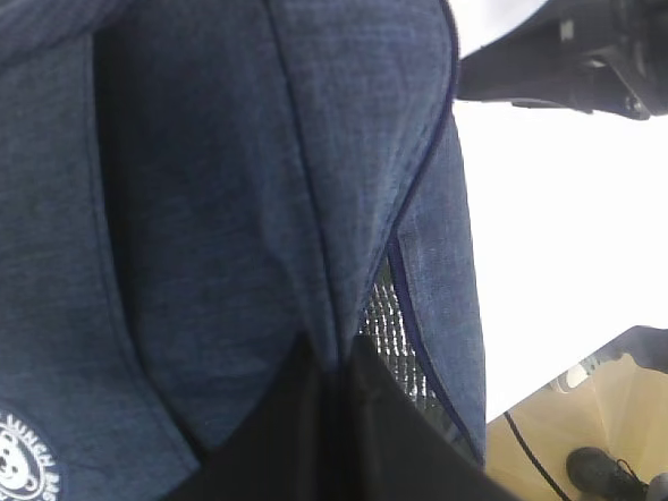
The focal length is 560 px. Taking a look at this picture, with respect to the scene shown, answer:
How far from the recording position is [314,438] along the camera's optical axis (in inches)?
3.24

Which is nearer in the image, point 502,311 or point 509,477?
point 502,311

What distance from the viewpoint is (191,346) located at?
0.125 meters

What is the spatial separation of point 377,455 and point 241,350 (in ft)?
0.180

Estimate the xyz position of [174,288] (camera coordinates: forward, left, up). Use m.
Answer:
(0.124, 0.036, -0.008)

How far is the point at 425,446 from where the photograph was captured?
0.256 ft

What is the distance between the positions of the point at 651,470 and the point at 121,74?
205.2 cm

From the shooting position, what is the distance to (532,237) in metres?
0.433

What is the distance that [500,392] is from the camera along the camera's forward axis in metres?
0.422

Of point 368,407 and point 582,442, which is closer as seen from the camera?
point 368,407

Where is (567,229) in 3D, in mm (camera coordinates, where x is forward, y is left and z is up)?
(450, -186, 17)

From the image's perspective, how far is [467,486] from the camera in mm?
68

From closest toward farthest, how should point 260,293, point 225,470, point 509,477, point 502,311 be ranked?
point 225,470 < point 260,293 < point 502,311 < point 509,477

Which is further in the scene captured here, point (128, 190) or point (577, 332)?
point (577, 332)

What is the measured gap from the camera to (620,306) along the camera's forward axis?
0.480 meters

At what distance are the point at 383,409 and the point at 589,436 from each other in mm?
1784

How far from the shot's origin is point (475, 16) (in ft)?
1.314

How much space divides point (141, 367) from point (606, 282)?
437mm

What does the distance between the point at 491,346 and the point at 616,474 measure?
1.414 m

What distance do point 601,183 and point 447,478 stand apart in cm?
45.4

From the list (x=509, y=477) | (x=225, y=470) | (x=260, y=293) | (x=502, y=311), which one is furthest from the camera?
(x=509, y=477)

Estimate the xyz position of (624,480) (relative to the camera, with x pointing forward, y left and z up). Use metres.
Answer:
(1.563, -0.785, -0.620)

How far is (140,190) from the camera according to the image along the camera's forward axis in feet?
0.408
